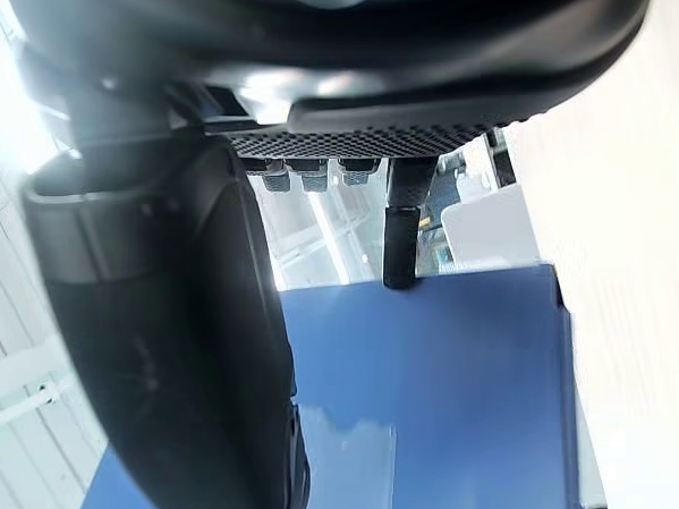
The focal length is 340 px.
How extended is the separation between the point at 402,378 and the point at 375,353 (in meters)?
0.02

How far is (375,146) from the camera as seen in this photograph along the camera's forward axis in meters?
0.08

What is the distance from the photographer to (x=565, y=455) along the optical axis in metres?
0.10

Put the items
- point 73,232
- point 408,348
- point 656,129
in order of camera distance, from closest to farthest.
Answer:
point 73,232, point 656,129, point 408,348

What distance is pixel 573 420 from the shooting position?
0.11 m

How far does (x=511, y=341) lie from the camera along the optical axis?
0.417 feet

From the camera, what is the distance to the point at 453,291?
0.481ft

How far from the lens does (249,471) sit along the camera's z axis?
2.45 inches

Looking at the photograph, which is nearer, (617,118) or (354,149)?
(354,149)

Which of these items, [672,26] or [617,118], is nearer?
[672,26]

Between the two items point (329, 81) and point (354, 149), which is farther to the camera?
point (354, 149)

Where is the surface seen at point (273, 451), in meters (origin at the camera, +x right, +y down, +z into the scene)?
(-0.013, 0.040, 0.068)

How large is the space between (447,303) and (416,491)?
0.07 m

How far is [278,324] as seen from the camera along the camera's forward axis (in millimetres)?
75

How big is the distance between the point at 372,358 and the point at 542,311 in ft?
0.22

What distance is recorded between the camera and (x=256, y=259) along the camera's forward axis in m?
0.07

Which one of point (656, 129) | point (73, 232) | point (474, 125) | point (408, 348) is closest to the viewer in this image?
point (73, 232)

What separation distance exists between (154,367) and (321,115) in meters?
0.05

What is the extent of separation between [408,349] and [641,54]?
0.12 m

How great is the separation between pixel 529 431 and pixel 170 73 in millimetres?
135

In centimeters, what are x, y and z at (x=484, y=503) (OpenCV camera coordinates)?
(4.6, 7.9, 10.6)

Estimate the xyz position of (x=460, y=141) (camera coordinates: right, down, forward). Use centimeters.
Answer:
(2.7, -2.5, 7.7)

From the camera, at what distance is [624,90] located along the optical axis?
107mm
